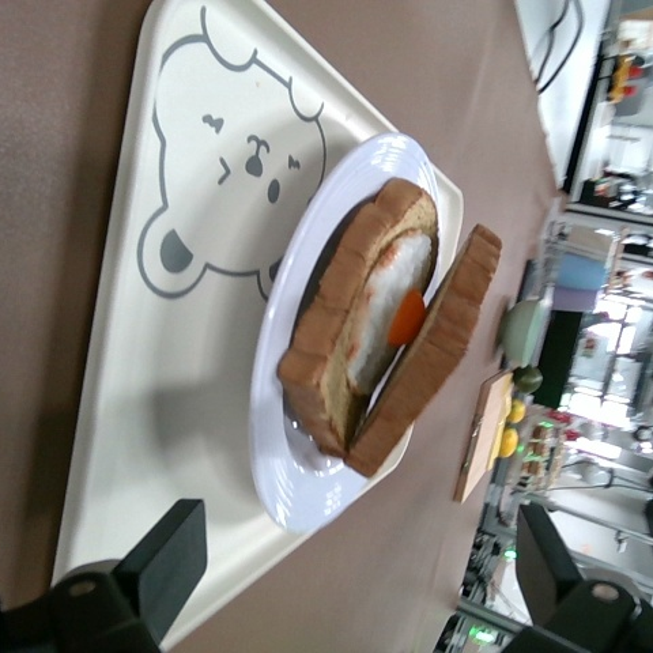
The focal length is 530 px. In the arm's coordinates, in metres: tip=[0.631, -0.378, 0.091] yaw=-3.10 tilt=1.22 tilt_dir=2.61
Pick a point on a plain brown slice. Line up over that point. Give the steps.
Plain brown slice: at (438, 347)
Going straight down, the gripper lands at: (130, 443)
Gap right in the image: about 0.098 m
Gap up in the image: about 0.000 m
Image right, in the arm's axes = (cos(yaw), sin(yaw)) = (cos(-3.10), sin(-3.10)) = (-0.999, -0.042)
Image up, in the arm's axes = (-sin(yaw), cos(yaw)) = (0.042, -0.999)
Move = gap right * image right + gap up * image up = 0.098 * (-0.999, -0.042) + 0.000 * (0.042, -0.999) = (-0.098, -0.004) m
New position = tip + move = (0.631, -0.378) + (-0.098, -0.004) = (0.533, -0.382) m
Distance to move = sqrt((-0.098)^2 + (-0.004)^2) = 0.098 m
Lined up before moving (within 0.02 m)? 0.098 >= 0.02, so no
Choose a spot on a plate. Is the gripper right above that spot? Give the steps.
Plate: at (305, 486)
Going straight down, the gripper lands at: (130, 443)
Gap right in the image: about 0.058 m
Gap up in the image: about -0.078 m
Image right, in the arm's axes = (cos(yaw), sin(yaw)) = (cos(-3.10), sin(-3.10)) = (-0.999, -0.042)
Image up, in the arm's axes = (-sin(yaw), cos(yaw)) = (0.042, -0.999)
Move = gap right * image right + gap up * image up = 0.058 * (-0.999, -0.042) + (-0.078) * (0.042, -0.999) = (-0.061, 0.075) m
New position = tip + move = (0.631, -0.378) + (-0.061, 0.075) = (0.570, -0.303) m
Distance to move = sqrt((-0.061)^2 + 0.075^2) = 0.097 m
Lined up (within 0.02 m)? 0.097 >= 0.02, so no
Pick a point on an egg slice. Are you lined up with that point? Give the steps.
Egg slice: at (402, 268)
Going straight down, the gripper lands at: (130, 443)
Gap right in the image: about 0.132 m
Gap up in the image: about 0.018 m
Image right, in the arm's axes = (cos(yaw), sin(yaw)) = (cos(-3.10), sin(-3.10)) = (-0.999, -0.042)
Image up, in the arm's axes = (-sin(yaw), cos(yaw)) = (0.042, -0.999)
Move = gap right * image right + gap up * image up = 0.132 * (-0.999, -0.042) + 0.018 * (0.042, -0.999) = (-0.131, -0.024) m
New position = tip + move = (0.631, -0.378) + (-0.131, -0.024) = (0.500, -0.402) m
Distance to move = sqrt((-0.131)^2 + (-0.024)^2) = 0.133 m
Lined up (within 0.02 m)? 0.133 >= 0.02, so no
